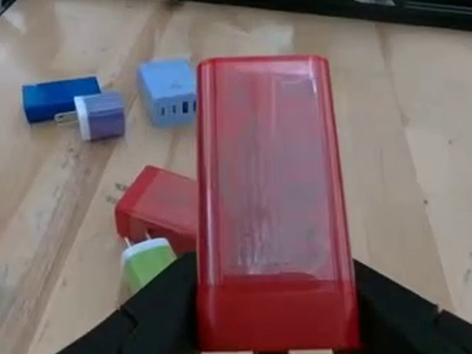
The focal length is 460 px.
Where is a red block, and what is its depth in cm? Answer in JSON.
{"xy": [277, 303], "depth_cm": 7.3}
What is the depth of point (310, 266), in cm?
7.5
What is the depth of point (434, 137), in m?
0.389
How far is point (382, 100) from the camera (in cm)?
42.6
